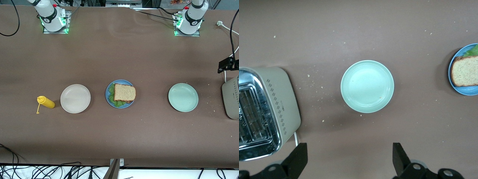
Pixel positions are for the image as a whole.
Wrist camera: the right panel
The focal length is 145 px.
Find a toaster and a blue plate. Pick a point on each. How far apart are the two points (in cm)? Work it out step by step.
Toaster: pixel (261, 112), depth ≈ 37.3 cm
Blue plate: pixel (464, 89), depth ≈ 57.3 cm
Offset across the image ≈ 67.5 cm
Depth offset = 57.3 − 37.3 = 20.0 cm
Straight-line distance = √(offset across the image² + depth offset²) = √(67.5² + 20.0²) = 70.4 cm
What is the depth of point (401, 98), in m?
0.578
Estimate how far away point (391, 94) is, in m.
0.552
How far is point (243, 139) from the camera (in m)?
0.381
